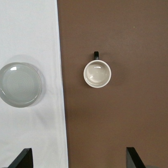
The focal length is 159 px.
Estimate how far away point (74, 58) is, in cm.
62.4
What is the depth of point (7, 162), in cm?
71.9
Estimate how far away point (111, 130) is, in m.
0.67
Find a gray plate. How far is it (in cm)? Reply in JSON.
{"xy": [19, 85], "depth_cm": 64.7}
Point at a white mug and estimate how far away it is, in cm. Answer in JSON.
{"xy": [97, 74], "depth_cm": 62.7}
